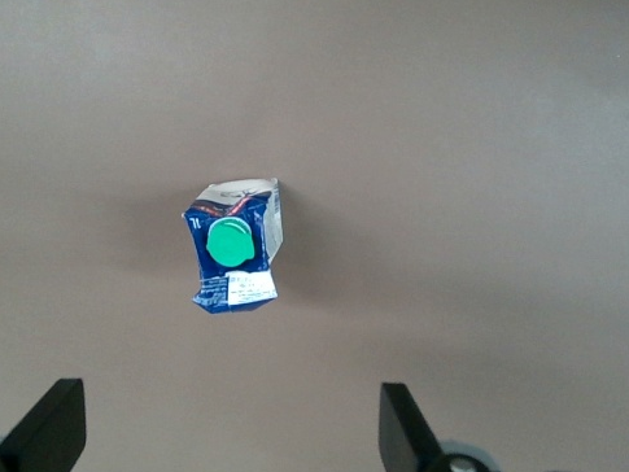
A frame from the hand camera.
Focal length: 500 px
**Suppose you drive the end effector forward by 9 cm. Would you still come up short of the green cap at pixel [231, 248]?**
Yes.

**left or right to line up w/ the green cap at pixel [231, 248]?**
Looks like left.

